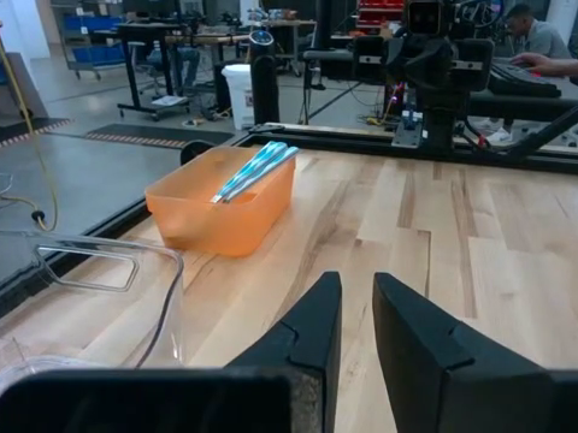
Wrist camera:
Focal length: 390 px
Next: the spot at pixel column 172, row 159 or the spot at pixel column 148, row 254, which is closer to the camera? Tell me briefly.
The spot at pixel column 148, row 254.

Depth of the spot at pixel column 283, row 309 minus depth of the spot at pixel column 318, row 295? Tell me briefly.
By about 26.8 cm.

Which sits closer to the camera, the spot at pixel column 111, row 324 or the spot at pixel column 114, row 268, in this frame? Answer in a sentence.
Pretty sure it's the spot at pixel column 111, row 324.

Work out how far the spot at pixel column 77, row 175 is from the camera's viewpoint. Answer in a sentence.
It's 308.5 cm away.

